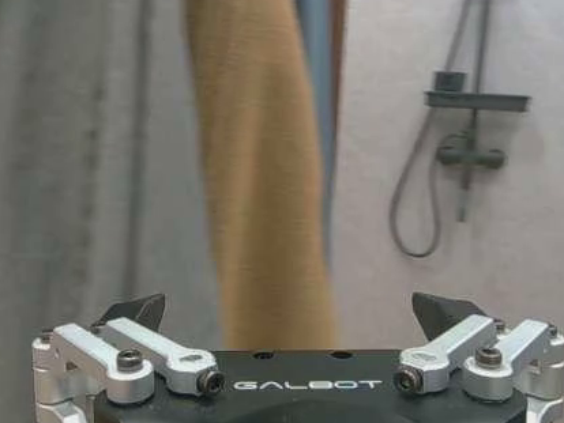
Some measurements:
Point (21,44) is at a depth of 383 mm.
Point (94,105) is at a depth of 368 mm.
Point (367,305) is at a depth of 1722 mm.
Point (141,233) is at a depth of 323 mm.
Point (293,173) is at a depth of 424 mm.
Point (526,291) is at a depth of 1539 mm.
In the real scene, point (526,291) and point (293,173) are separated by 1353 mm, point to point.
